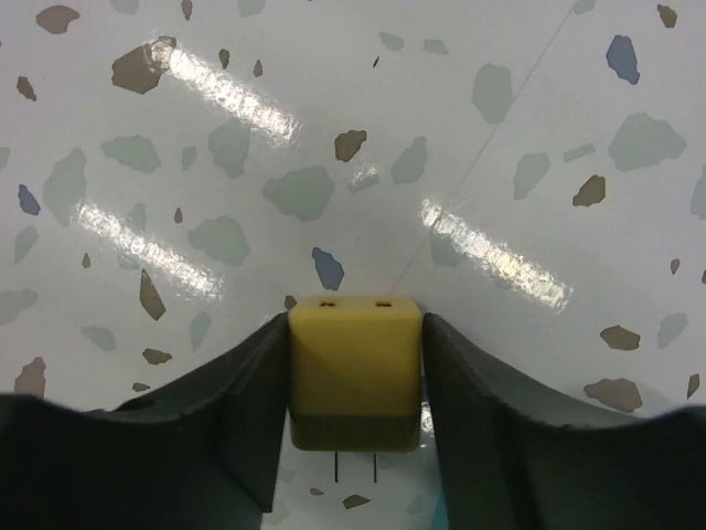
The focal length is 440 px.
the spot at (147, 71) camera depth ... 14 centimetres
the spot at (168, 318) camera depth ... 16 centimetres
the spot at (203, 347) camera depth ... 16 centimetres
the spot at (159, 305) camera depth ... 16 centimetres
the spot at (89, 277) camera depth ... 15 centimetres
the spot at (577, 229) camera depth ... 15 centimetres
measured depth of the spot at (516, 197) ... 15 centimetres
